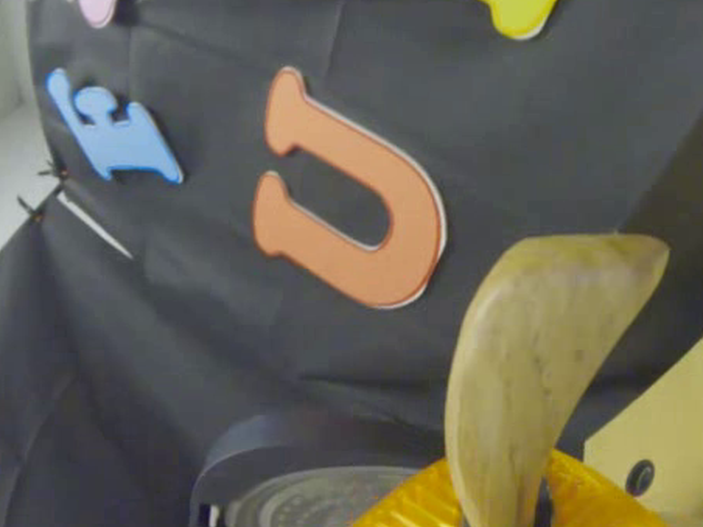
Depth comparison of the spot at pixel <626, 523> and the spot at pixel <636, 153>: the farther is the spot at pixel <636, 153>.
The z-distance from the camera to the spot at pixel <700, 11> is 30.2 cm.
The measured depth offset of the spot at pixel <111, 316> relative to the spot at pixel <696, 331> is 45.6 cm.
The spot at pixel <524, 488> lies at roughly 8.8 cm from the camera.
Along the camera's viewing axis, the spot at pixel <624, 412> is 62.0 cm out.
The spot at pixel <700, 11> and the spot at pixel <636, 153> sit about 16.9 cm from each other.
